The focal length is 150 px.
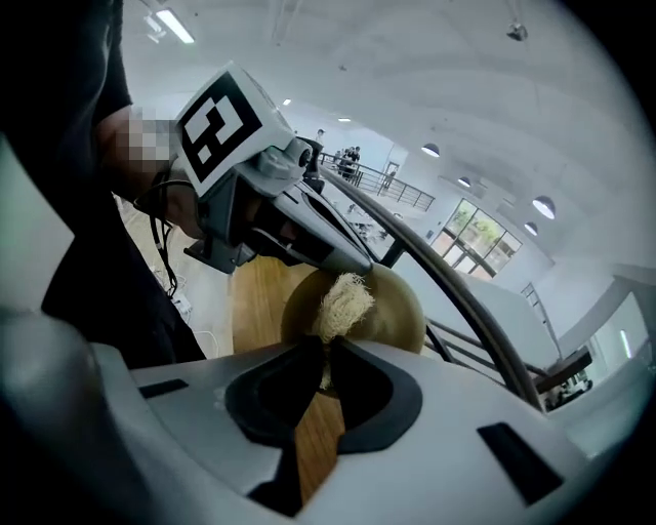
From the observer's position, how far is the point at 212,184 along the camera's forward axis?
7.6 centimetres

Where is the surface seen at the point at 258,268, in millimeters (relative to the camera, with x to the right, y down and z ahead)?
(-278, 30, 614)

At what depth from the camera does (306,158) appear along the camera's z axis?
0.131m

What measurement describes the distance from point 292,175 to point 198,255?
11.5cm

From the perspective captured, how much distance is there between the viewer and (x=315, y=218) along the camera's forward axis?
112 mm

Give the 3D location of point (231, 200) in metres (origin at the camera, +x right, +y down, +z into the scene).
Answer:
(-0.058, -0.037, 0.083)

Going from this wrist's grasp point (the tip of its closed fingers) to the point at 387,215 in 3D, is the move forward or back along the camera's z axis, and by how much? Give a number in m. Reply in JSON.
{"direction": "forward", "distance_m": 0.631}

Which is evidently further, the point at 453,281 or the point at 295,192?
the point at 453,281

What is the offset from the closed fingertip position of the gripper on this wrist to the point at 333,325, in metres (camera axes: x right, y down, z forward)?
(0.013, -0.006, 0.002)

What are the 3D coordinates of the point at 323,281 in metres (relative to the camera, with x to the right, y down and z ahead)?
(-0.002, 0.018, 0.135)

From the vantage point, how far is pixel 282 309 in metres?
0.518

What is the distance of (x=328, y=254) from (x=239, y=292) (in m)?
0.510

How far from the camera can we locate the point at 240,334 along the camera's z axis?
406mm

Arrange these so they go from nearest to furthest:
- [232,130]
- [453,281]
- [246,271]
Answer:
[232,130], [453,281], [246,271]

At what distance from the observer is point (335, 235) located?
120mm

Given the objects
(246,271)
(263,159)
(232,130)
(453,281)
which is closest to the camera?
(232,130)

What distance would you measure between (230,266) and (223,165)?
89 millimetres

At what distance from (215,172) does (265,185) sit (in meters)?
0.032

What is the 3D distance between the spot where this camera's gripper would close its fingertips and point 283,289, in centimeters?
50.1

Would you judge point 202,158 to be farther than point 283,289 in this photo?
No

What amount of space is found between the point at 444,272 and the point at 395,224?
1.039 feet

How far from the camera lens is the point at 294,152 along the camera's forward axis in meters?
0.113

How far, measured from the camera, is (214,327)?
1046 millimetres

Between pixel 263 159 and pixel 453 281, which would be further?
pixel 453 281

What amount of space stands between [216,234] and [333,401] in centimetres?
48.7

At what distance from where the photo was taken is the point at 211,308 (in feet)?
3.767

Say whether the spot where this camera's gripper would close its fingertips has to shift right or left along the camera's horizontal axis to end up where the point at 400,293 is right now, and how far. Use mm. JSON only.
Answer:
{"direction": "right", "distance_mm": 72}
